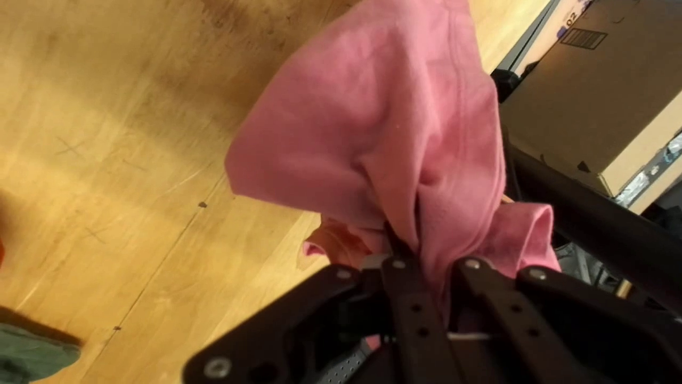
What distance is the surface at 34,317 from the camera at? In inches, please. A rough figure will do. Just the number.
12
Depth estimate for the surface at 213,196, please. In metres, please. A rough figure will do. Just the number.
0.30
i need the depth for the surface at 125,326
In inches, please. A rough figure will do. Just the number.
13
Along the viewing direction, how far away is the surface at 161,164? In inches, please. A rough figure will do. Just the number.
11
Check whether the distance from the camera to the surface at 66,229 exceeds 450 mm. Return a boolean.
False
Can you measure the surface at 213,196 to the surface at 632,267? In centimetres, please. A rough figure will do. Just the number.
27
